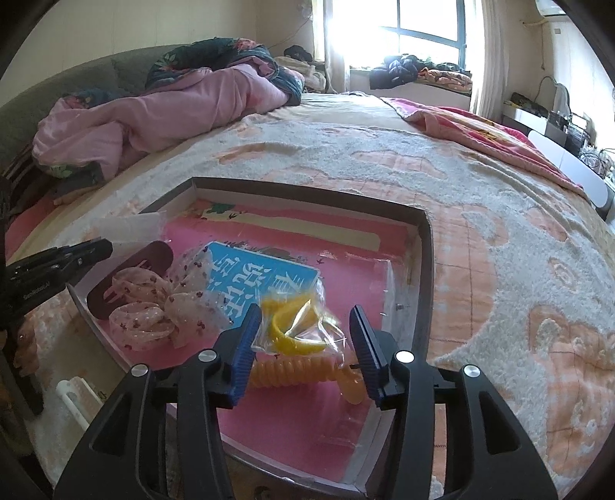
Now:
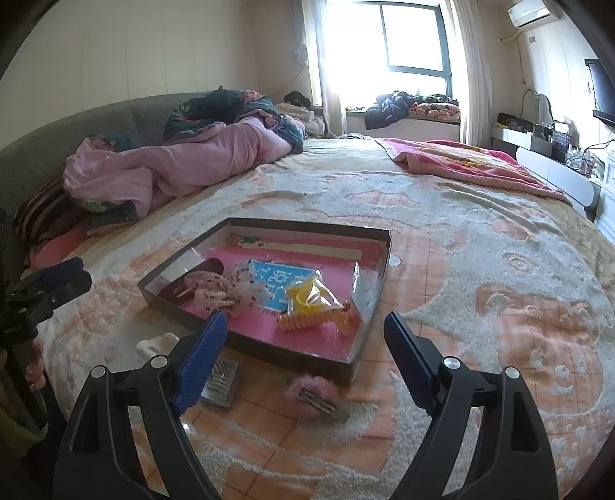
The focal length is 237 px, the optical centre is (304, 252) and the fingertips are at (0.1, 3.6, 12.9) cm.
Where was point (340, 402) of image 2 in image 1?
out of view
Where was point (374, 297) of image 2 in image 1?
[410, 324]
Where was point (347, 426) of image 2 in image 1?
out of view
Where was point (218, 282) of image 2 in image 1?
[155, 287]
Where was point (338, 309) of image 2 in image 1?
[347, 362]
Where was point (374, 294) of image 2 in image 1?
[410, 318]
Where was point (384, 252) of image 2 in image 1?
[416, 243]
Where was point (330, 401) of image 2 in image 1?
out of view
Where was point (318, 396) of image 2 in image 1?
out of view
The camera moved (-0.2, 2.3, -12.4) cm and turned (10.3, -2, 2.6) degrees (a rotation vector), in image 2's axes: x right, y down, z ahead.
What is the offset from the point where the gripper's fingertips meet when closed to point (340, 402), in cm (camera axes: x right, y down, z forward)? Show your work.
In image 1: out of view, so can't triangulate
Depth ≈ 15.9 cm
Right of the camera ≈ 2.8 cm
Down from the camera ≈ 11.9 cm
Offset = (right, down, depth) − fingertips = (2.8, 11.9, 15.9) − (0.1, 3.6, 12.9) = (2.7, 8.3, 3.0) cm
Between the fingers? no
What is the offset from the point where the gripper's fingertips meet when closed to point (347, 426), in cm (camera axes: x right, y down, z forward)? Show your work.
In image 1: out of view, so can't triangulate
Depth ≈ 13.8 cm
Right of the camera ≈ 3.2 cm
Down from the camera ≈ 12.8 cm
Offset = (right, down, depth) − fingertips = (3.2, 12.8, 13.8) − (0.1, 3.6, 12.9) = (3.1, 9.2, 0.9) cm
Between the fingers? no
